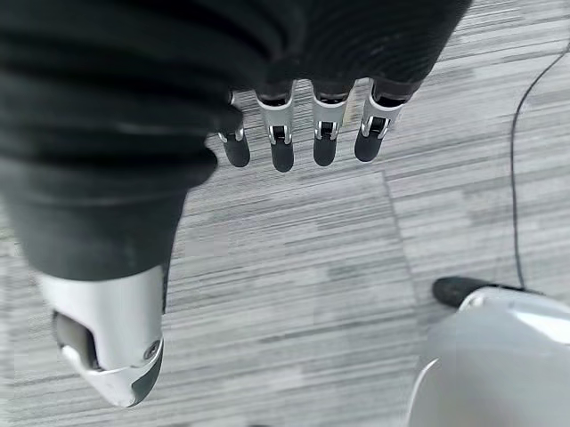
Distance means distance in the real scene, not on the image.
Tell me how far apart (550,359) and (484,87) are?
0.64m

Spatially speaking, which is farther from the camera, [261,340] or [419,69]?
[261,340]

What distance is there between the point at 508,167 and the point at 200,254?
701mm

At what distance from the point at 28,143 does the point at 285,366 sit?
2.086 ft

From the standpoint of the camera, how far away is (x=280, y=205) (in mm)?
658

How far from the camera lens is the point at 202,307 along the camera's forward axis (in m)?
0.63

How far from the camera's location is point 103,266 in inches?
2.25

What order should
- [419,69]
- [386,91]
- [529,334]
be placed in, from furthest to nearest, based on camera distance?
[529,334]
[386,91]
[419,69]

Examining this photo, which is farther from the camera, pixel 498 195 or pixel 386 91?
pixel 498 195

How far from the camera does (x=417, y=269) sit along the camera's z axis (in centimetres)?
59.4

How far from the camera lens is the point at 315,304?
609mm

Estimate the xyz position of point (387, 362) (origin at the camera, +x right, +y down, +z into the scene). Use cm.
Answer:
(24.0, 27.6, 57.5)

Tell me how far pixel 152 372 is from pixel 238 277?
1.803 feet

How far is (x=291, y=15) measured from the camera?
6.1 centimetres

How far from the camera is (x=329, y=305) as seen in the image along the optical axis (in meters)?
0.60

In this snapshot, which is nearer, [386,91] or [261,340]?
[386,91]

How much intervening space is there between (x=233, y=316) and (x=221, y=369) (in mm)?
113

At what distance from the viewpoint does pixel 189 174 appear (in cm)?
6.1

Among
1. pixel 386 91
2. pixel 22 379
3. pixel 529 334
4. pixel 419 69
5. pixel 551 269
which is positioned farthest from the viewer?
pixel 22 379

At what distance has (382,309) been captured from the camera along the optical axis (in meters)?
0.59

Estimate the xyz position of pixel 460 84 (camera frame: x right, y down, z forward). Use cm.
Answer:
(44.4, -33.1, 65.6)

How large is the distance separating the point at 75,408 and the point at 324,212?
700 millimetres

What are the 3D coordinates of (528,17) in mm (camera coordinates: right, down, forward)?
(629, -510, 664)
